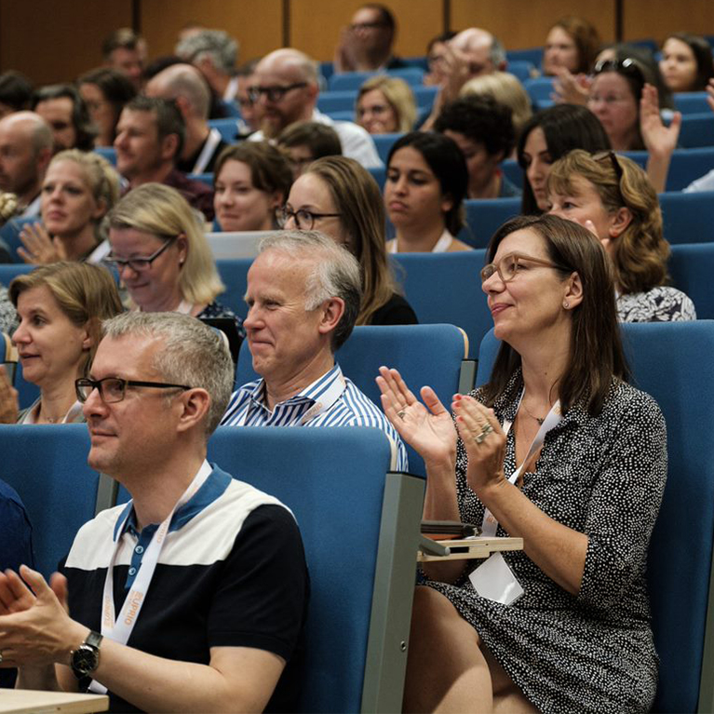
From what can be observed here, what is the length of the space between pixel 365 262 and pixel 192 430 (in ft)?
7.38

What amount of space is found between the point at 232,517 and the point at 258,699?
0.29 m

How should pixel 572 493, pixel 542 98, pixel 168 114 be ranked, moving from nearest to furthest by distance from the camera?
pixel 572 493 < pixel 168 114 < pixel 542 98

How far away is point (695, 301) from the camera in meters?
5.91

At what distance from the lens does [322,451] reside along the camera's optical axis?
360 centimetres

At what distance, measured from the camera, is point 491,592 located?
3976 millimetres

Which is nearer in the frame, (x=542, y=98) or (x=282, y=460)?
(x=282, y=460)

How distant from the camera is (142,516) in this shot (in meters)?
3.50

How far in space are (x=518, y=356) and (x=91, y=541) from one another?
1.11 meters

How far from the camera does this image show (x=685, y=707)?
3.91m

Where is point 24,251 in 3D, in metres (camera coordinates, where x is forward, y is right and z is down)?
(7.79, -0.99, -0.31)

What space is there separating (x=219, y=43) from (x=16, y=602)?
12.9 meters

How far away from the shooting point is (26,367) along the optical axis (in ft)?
17.4

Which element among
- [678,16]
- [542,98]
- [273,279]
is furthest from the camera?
[678,16]

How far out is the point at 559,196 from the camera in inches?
223

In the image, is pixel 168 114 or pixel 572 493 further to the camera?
pixel 168 114

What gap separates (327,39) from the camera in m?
19.0

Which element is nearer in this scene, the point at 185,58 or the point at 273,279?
the point at 273,279

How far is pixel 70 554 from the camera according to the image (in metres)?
3.65

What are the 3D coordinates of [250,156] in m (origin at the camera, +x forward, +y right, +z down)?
(7.48, -0.30, -0.57)

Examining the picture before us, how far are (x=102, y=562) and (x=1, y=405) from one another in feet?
5.44

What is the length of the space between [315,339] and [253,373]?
452 millimetres

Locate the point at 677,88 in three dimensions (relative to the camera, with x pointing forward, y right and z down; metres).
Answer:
(12.38, 1.52, -1.27)
